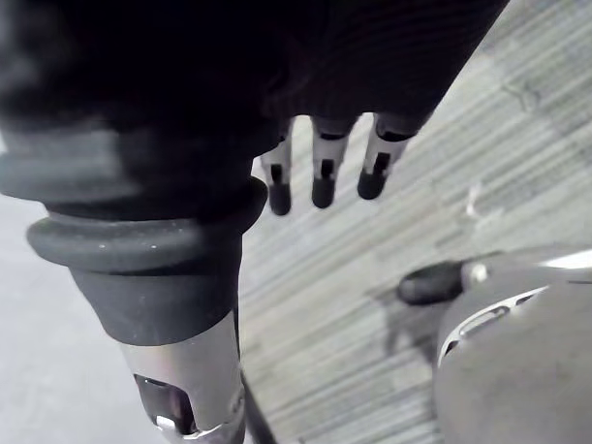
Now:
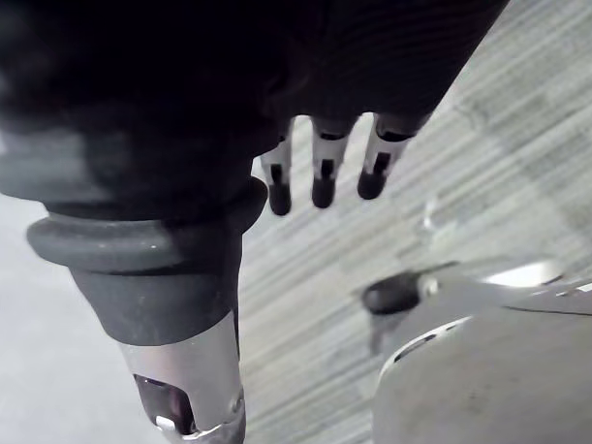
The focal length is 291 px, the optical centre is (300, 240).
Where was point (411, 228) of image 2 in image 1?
[452, 216]
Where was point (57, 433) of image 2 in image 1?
[100, 409]
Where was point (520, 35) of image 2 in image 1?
[574, 11]
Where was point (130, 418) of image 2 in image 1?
hidden
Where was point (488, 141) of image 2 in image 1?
[539, 123]
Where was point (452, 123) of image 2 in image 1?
[501, 104]
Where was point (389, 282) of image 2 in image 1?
[427, 272]
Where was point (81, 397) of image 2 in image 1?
[122, 375]
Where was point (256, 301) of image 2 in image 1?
[288, 287]
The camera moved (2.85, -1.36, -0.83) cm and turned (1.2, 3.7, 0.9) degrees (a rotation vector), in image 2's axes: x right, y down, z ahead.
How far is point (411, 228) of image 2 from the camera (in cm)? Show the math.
Same point in image 1: (452, 216)
Lens distortion: small
Without the rotation = (452, 216) rotated by (-1.2, -3.7, -0.9) degrees = (428, 221)
Shift in x = 428 - 411 = 17 px
Pixels from centre = 428 - 300 = 128 px
Depth = (focal length × move right - pixels from centre × move ahead) / shift = (291 × 2.85 - 128 × (-0.83)) / 17 = (829.35 - (-106.24)) / 17 = 935.59 / 17 = 55.0 cm
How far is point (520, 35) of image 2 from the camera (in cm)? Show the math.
Same point in image 1: (574, 11)
Lens distortion: too large to triangulate
Estimated depth ≈ 52.1 cm
